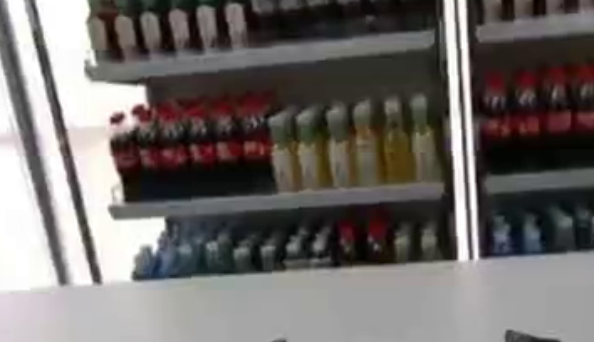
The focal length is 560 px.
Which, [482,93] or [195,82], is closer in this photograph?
[482,93]

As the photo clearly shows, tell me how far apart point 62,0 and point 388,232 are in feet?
4.934

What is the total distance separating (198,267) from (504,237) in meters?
0.814

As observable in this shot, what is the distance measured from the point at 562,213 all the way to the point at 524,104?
1.022 feet

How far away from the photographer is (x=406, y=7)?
53.77 inches

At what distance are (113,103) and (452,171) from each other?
56.30 inches

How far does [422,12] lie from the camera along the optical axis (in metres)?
1.360

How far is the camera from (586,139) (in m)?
1.271

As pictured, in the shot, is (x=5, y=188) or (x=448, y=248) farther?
(x=5, y=188)

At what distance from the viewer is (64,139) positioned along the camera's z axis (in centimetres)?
147.4

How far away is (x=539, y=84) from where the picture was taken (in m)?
1.298

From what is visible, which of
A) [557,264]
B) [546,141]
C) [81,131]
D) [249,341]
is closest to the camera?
[249,341]

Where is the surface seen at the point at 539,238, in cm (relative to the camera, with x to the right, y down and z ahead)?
(60.4, 16.6, 130.6)

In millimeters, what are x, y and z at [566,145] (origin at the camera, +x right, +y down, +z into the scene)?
(656, -67, 1287)

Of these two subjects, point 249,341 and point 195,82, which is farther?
point 195,82

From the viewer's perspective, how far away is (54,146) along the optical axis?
2321mm

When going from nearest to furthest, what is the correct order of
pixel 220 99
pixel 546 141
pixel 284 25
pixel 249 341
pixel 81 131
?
pixel 249 341
pixel 546 141
pixel 284 25
pixel 220 99
pixel 81 131

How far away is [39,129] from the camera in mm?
2313

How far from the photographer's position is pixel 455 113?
120.7 centimetres

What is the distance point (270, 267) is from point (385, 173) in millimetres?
394

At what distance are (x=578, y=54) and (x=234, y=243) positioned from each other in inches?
42.89

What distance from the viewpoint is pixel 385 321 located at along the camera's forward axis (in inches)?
19.81

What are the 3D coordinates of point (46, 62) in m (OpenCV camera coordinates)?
(-0.582, -0.248, 1.453)
